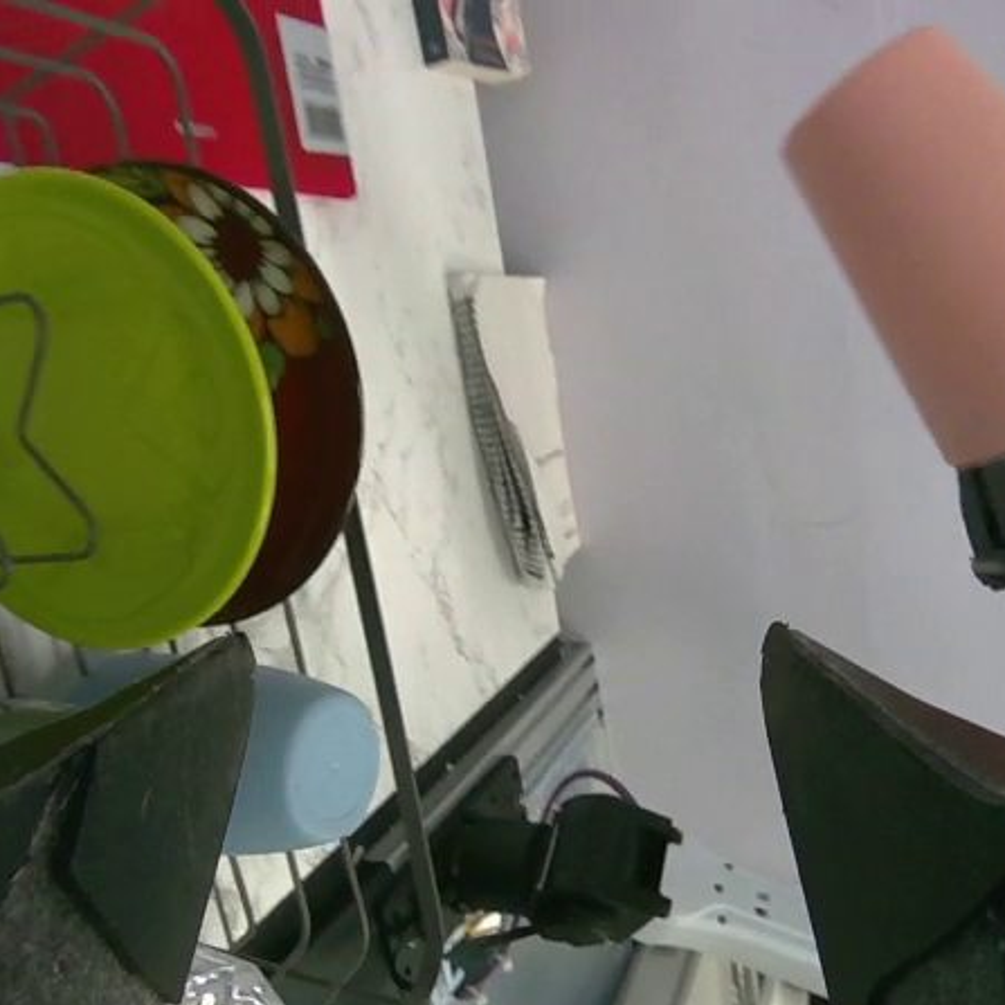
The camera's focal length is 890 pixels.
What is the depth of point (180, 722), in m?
0.117
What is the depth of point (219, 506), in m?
0.267
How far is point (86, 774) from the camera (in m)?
0.091
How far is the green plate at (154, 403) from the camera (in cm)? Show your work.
True span ≈ 14.7 cm
Opposite edges: (4, 175), (159, 640)
Span in the image = √((159 - 4)² + (640 - 175)²) = 490 px
Depth = focal length · true span / span in the image = 890 · 14.7 / 490 = 26.7 cm
